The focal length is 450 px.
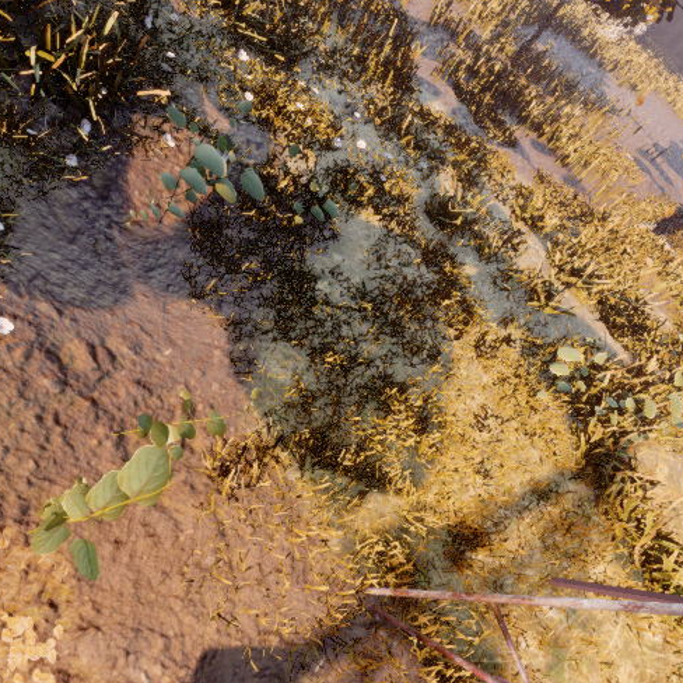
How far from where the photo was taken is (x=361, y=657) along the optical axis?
211 inches

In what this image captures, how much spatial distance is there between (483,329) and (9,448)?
9.08m

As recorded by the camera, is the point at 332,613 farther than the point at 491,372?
No

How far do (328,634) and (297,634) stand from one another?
403mm

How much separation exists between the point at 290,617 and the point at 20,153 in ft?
25.1

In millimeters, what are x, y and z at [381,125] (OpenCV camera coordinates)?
(1250, -7016, 15257)

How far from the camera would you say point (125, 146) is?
333 inches

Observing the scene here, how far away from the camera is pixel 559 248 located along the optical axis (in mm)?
14848

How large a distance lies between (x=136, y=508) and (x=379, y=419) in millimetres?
4465

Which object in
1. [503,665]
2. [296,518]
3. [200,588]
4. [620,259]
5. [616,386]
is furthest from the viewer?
[620,259]

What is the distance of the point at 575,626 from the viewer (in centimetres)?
707

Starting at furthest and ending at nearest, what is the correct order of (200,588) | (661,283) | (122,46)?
1. (661,283)
2. (122,46)
3. (200,588)

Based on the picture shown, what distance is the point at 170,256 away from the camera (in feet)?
27.8

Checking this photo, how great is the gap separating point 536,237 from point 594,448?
27.1 ft

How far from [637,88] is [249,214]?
1595 inches

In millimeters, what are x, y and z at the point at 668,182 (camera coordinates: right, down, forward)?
(19186, -9251, 28198)

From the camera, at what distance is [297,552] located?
5804 mm

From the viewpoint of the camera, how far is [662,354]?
48.7 feet

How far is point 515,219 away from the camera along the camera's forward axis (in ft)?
51.4

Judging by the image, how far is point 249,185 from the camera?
7.73 metres

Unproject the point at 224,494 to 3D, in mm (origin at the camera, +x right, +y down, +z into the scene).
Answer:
(-1555, 2034, 5719)

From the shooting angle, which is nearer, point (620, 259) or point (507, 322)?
point (507, 322)

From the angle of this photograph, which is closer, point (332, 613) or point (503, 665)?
point (332, 613)
